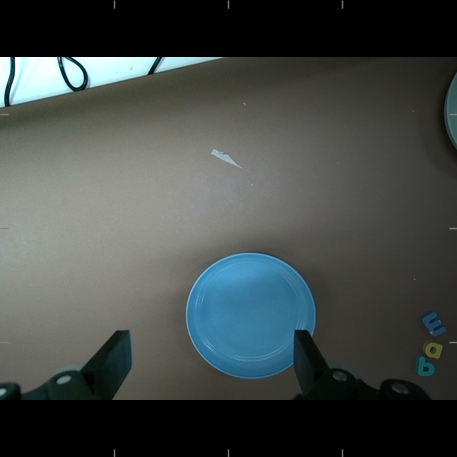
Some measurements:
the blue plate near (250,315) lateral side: right
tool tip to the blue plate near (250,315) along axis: 26.9 centimetres
